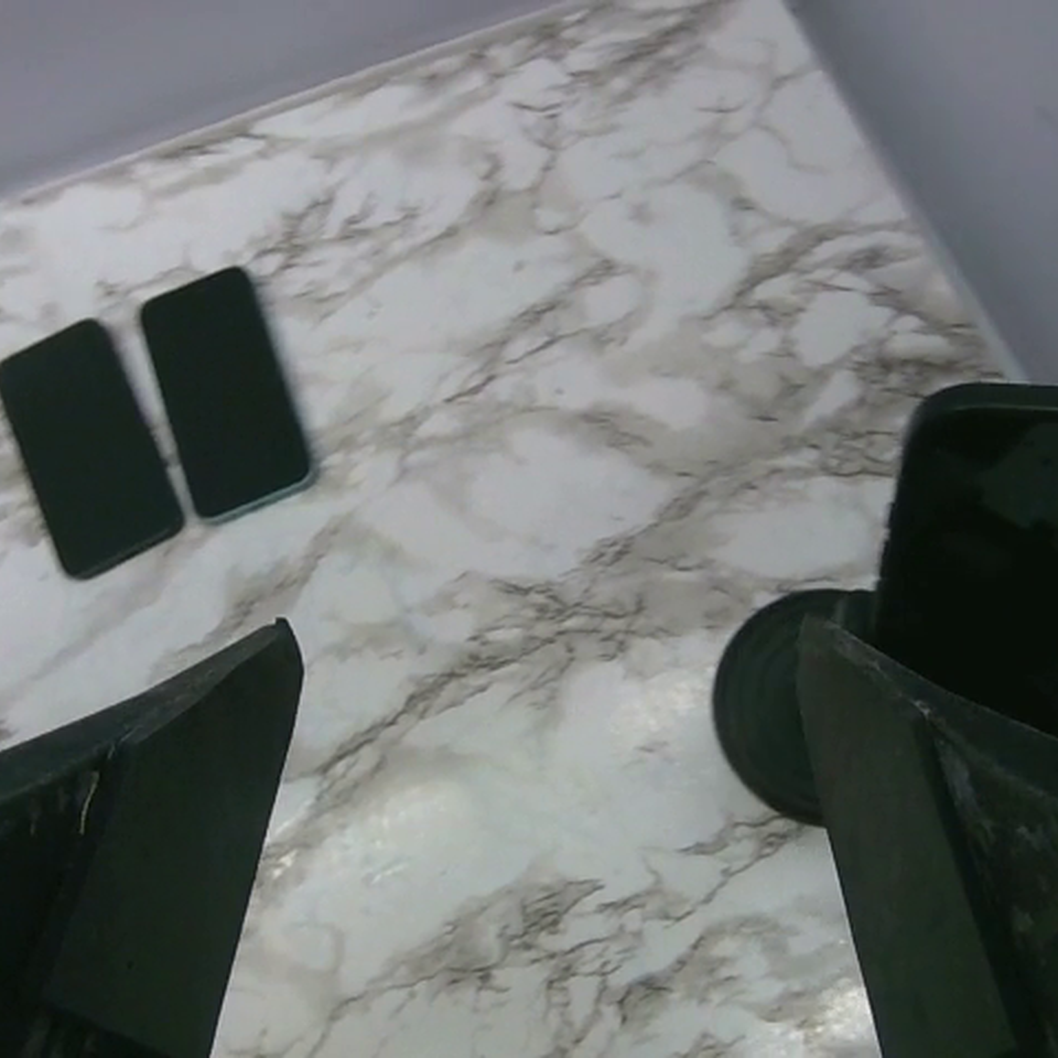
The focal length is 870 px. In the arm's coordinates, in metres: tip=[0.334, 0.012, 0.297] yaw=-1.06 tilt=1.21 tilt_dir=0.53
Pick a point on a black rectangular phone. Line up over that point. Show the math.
Black rectangular phone: at (98, 474)
Going straight down, the gripper lands at: (608, 769)
Error right in the image ≈ -0.275 m
Error up in the image ≈ 0.159 m
Image right, in the arm's axes = (cos(yaw), sin(yaw)) = (cos(-1.06), sin(-1.06)) = (0.489, -0.872)
Image up, in the arm's axes = (-sin(yaw), cos(yaw)) = (0.872, 0.489)
Move = error right · image right + error up · image up = -0.275 · (0.489, -0.872) + 0.159 · (0.872, 0.489) = (0.004, 0.318) m
Goal = tip + move = (0.334, 0.012) + (0.004, 0.318) = (0.338, 0.330) m
Length of the move = √(0.004² + 0.318²) = 0.318 m
Lined up already (within 0.02 m)? 0.318 ≥ 0.02, so no
